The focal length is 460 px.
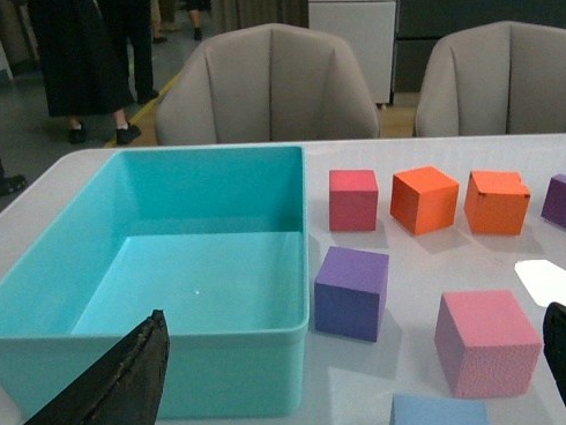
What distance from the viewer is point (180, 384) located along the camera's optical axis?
13.19 inches

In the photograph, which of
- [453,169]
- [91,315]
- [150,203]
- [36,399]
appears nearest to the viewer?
[36,399]

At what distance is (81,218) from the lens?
19.05 inches

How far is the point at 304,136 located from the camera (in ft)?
3.476

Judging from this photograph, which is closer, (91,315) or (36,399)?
(36,399)

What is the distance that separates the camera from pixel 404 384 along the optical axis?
386 mm

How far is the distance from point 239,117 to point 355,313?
74.4 cm

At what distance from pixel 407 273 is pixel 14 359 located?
1.248 ft

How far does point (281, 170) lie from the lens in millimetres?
586

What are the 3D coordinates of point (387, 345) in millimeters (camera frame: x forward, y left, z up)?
(424, -97, -124)

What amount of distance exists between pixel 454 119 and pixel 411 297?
0.644 metres

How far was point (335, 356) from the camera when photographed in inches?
16.45

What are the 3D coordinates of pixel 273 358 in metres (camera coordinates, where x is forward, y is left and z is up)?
(0.317, 0.007, -0.100)

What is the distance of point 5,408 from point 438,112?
0.883 metres

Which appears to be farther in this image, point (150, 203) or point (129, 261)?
point (150, 203)

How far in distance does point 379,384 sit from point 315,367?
2.23 inches

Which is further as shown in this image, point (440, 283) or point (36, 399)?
point (440, 283)

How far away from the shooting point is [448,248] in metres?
0.552

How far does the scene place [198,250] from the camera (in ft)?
1.866

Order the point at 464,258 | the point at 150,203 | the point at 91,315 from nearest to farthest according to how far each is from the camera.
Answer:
the point at 91,315
the point at 464,258
the point at 150,203

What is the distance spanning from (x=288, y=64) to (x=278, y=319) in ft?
2.391

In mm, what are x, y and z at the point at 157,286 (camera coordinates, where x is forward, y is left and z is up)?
(513, 138, -82)

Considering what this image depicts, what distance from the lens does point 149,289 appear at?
0.510m
